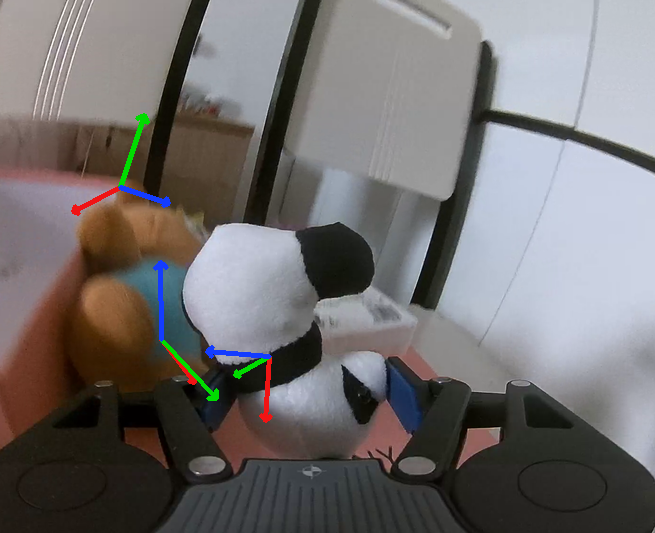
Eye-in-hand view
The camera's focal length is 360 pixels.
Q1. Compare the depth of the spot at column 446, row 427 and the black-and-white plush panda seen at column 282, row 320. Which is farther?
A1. The black-and-white plush panda seen at column 282, row 320.

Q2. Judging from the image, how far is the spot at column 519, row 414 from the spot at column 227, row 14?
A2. 141.6 cm.

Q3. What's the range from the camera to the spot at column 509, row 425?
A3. 7.1 cm.

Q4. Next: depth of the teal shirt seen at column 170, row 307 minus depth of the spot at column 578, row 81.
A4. -20.9 cm.

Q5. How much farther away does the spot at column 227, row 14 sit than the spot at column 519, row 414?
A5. 95.6 cm.

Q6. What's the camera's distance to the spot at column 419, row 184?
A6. 52.5 cm.

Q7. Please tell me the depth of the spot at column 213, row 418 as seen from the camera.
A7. 9.9 cm.

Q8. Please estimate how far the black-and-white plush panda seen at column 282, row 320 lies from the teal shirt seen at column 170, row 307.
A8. 8.8 cm.

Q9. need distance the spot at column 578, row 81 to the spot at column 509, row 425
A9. 55.3 cm.

